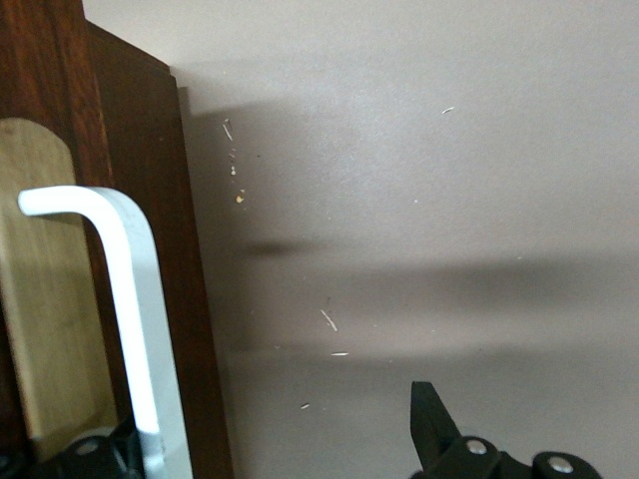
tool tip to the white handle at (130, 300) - 8.4 centimeters
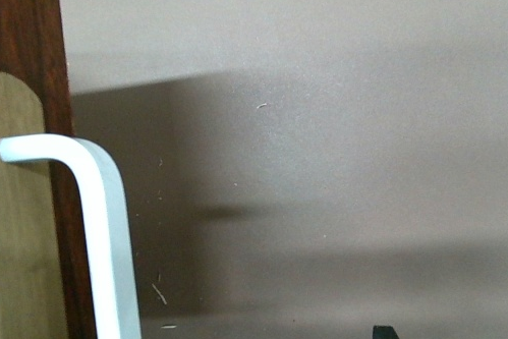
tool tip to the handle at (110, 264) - 7.5 centimeters
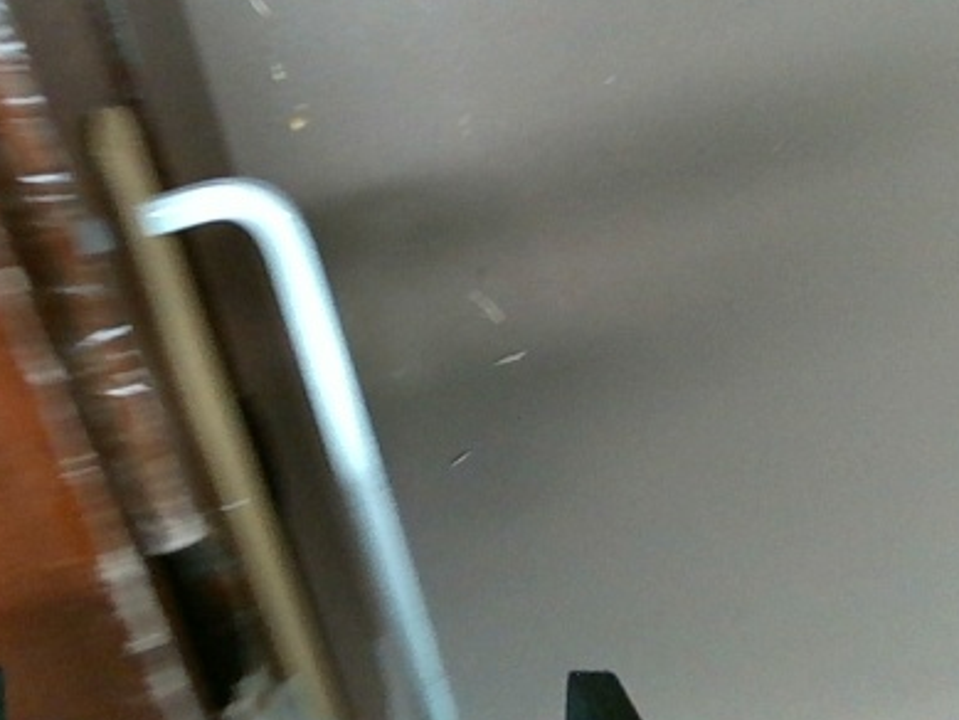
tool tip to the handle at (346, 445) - 7.8 centimeters
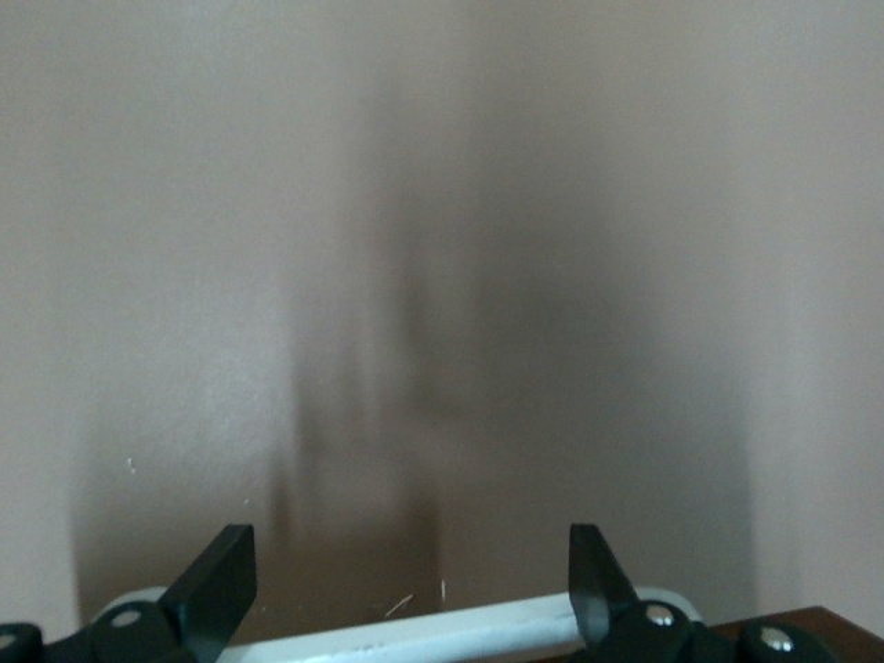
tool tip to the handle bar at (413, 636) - 3.0 centimeters
